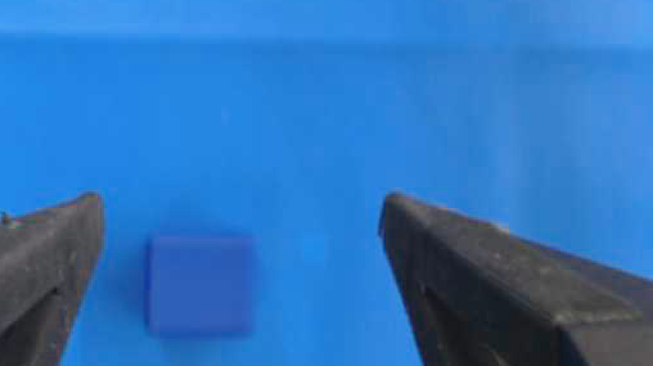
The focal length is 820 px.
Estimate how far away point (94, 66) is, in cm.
34.0
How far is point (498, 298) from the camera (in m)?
0.105
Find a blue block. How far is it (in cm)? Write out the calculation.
Pixel: (199, 284)
Endpoints: (144, 283), (253, 283)
Size in pixels = 253 - 144 = 109 px
True size ≈ 3.9 cm
Depth = focal length · true size / size in pixels = 820 · 3.9 / 109 = 29.3 cm
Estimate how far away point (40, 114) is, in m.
0.337
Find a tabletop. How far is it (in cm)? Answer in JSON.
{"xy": [345, 72], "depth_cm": 34.3}
